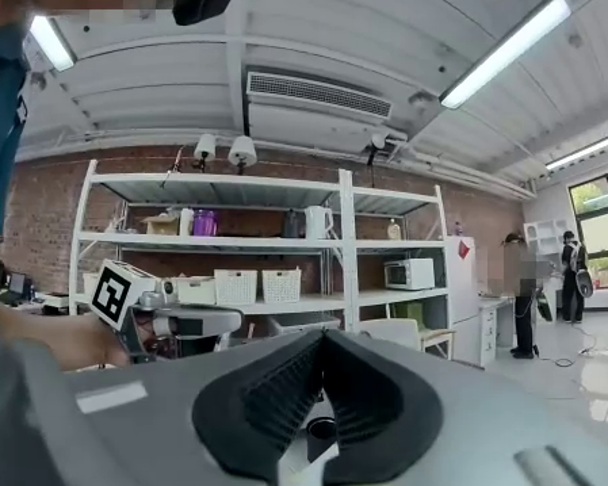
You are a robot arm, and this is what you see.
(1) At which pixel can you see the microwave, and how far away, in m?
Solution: x=409, y=274, 1.5 metres
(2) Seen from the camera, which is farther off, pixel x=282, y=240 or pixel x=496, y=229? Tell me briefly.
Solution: I think pixel x=496, y=229.
